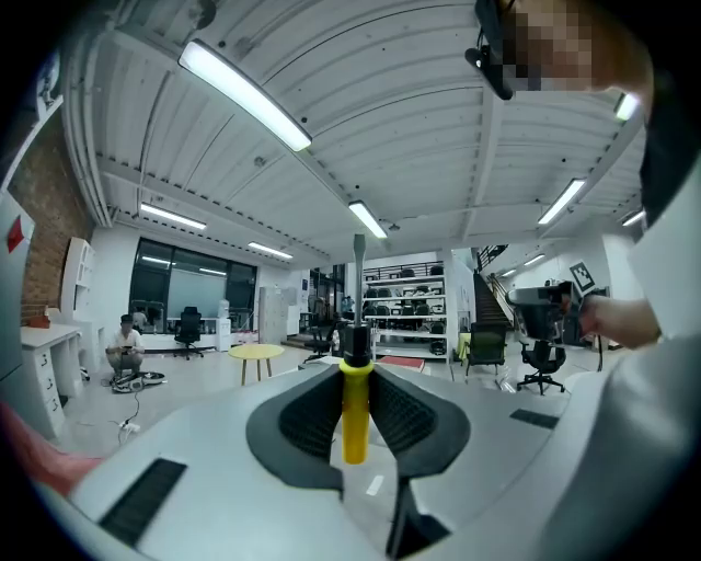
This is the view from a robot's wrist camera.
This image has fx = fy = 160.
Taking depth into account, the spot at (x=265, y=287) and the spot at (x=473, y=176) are 5.54 meters apart.
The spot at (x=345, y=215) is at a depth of 3.02 meters.
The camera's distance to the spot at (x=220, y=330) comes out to 3.47 meters.
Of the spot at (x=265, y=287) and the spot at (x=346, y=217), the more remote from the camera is the spot at (x=265, y=287).
